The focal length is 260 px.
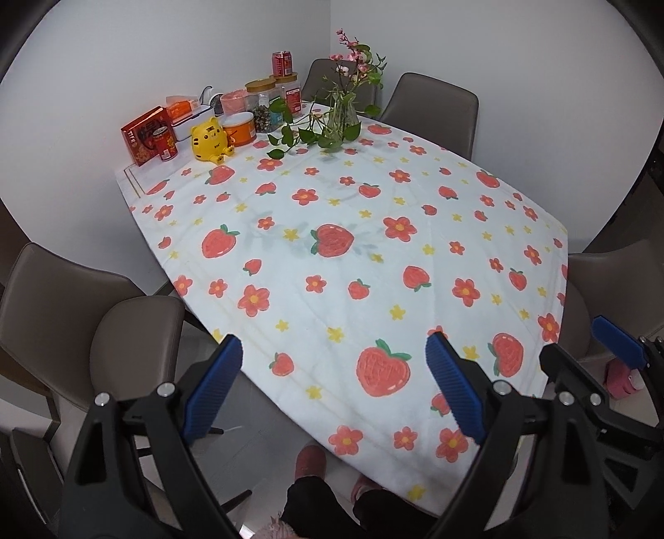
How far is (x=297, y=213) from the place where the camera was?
1.672 feet

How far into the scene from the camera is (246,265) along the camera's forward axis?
43.7 cm

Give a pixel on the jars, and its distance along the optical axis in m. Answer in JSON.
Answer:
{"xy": [261, 103], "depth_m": 0.660}

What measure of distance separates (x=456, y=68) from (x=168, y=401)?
1346 millimetres

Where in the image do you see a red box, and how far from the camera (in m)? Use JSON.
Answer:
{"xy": [143, 135], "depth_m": 0.614}

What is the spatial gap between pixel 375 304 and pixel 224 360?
1.061 feet

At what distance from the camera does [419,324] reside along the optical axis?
1.243ft

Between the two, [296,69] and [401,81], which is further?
[296,69]

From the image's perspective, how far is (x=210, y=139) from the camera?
59.2 centimetres

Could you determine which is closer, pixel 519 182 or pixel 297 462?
pixel 297 462

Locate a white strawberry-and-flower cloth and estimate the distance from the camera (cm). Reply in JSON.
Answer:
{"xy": [373, 257], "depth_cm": 44.9}

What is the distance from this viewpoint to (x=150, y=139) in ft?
2.119

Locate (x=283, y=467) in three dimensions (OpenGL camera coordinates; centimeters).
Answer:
(-22.1, -87.1, -84.9)

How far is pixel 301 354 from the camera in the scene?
1.154ft

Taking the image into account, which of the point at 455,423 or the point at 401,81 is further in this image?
the point at 401,81

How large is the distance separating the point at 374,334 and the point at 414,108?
3.578ft

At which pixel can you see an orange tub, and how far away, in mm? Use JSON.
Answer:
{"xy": [240, 128], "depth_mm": 637}

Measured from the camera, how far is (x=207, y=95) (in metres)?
0.790

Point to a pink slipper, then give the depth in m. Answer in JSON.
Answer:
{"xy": [309, 460], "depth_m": 0.796}

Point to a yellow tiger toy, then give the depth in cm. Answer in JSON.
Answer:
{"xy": [209, 138], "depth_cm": 58.8}

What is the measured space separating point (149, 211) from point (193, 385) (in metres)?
0.658

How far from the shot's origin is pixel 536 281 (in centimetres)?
42.2

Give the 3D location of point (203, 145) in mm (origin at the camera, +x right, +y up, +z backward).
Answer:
(-368, 351, -595)
